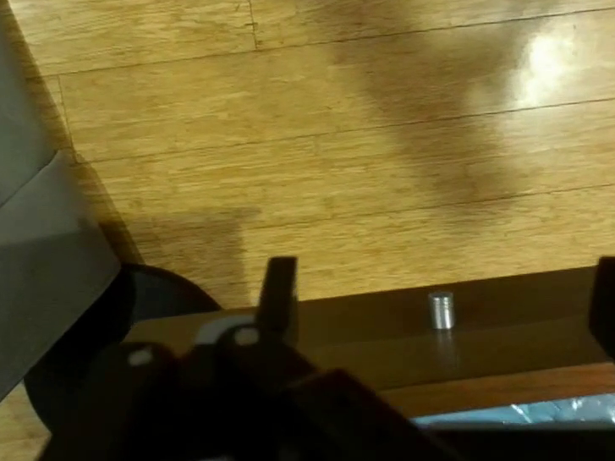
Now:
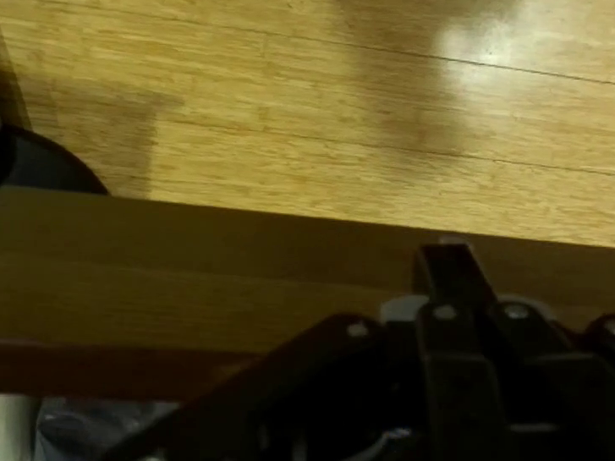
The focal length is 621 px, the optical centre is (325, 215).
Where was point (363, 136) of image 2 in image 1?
[420, 201]
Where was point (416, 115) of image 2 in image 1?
[464, 170]
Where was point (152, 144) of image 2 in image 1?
[242, 251]
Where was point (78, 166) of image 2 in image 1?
[186, 284]
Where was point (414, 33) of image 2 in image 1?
[442, 101]
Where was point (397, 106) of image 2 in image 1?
[444, 166]
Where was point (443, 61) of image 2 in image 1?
[475, 117]
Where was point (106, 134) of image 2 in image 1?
[203, 252]
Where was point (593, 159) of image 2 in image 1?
out of view
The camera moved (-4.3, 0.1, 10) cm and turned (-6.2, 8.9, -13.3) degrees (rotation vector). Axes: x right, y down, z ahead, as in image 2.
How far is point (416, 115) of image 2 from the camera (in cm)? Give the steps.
Match in image 1: (464, 170)
Lens distortion: small
Corrected for the turn = (464, 170) rotated by (6.2, -8.9, 13.3) degrees = (381, 126)
Parallax in x = 381 - 416 = -35 px
Pixels from centre = 381 - 325 = 56 px
Depth = (focal length · move right - pixels from centre · move ahead) / parallax = (621 · (-4.3) - 56 · 10) / (-35) = (-2670.3 - 560) / (-35) = -3230.3 / (-35) = 92.3 cm
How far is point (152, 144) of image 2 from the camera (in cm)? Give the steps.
Match in image 1: (242, 251)
Lens distortion: small
Corrected for the turn = (242, 251) rotated by (6.2, -8.9, 13.3) degrees = (143, 152)
Parallax in x = 143 - 152 = -9 px, too small to triangulate
Depth by eye ≈ 87.9 cm
